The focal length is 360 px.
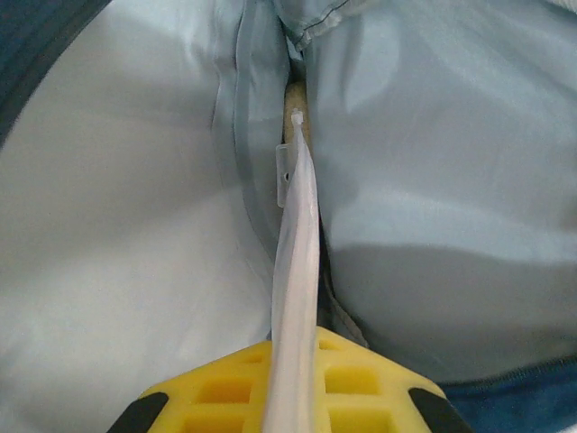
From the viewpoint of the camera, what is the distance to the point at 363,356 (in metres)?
0.08

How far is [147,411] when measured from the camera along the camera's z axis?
0.06 metres

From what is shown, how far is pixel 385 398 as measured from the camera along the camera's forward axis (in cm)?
6.1

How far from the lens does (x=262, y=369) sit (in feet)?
0.23

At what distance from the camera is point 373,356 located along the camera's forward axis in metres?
0.08

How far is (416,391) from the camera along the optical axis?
6.2cm
